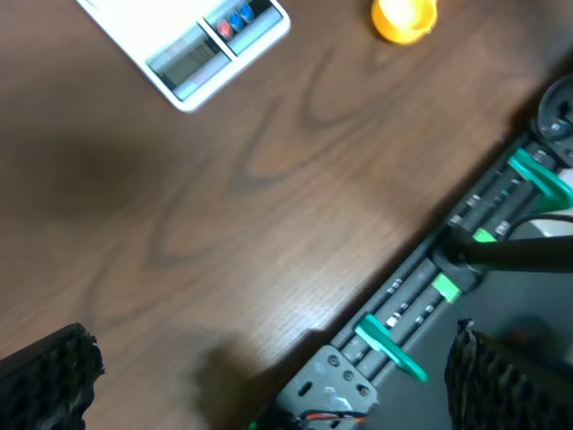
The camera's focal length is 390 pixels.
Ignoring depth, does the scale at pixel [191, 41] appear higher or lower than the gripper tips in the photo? Higher
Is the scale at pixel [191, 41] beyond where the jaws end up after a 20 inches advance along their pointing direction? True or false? False
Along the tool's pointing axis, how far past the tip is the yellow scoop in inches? 15.3
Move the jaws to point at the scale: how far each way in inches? left: 3.3, up: 2.3
